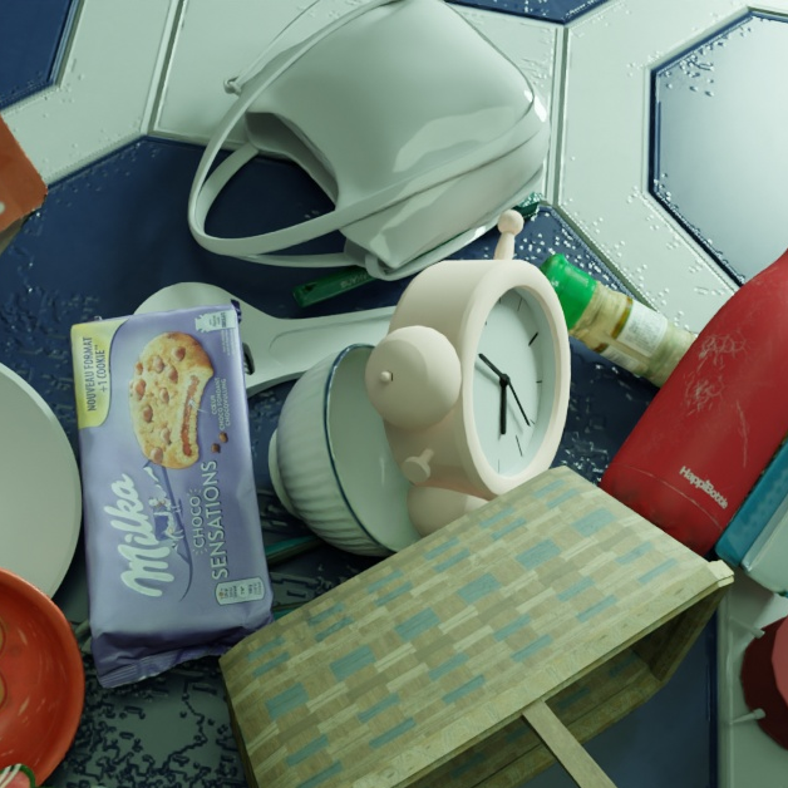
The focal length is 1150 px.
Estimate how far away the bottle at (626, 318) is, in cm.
71.4
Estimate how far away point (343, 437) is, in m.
0.610
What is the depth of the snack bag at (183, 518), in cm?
61.8
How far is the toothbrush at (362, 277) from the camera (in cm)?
73.1
